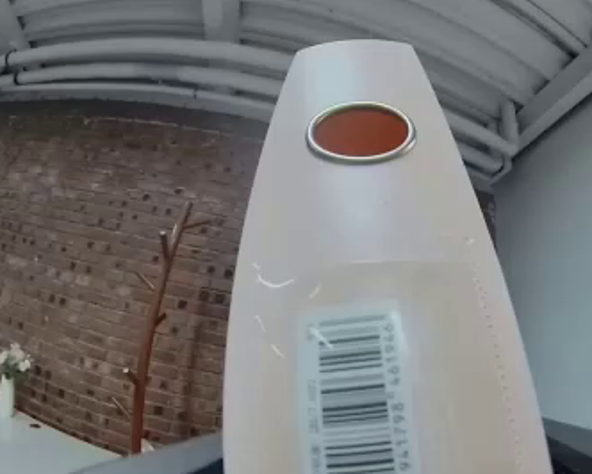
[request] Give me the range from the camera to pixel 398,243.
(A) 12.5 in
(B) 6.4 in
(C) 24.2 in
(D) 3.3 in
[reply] D
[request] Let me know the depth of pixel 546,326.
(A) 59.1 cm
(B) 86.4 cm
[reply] B
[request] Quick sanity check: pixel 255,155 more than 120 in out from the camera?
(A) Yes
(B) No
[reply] B
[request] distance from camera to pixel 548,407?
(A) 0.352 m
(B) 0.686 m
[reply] B
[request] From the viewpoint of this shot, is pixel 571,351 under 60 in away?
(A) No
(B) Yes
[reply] B
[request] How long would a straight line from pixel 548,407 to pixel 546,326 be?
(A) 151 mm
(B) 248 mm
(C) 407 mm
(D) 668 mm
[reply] C
